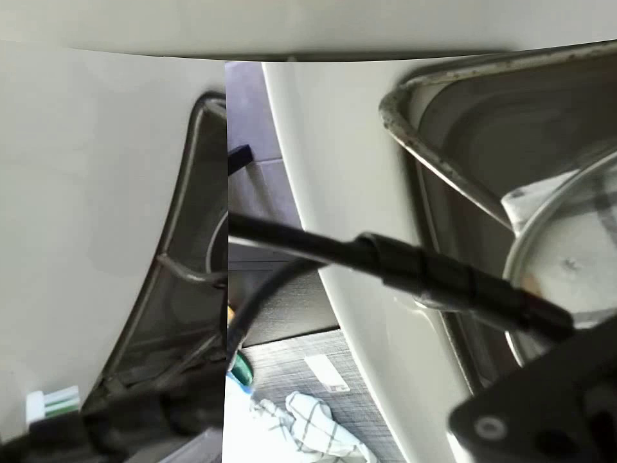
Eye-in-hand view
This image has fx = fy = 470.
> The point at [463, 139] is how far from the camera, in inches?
8.4
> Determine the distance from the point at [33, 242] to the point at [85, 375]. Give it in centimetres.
7.3
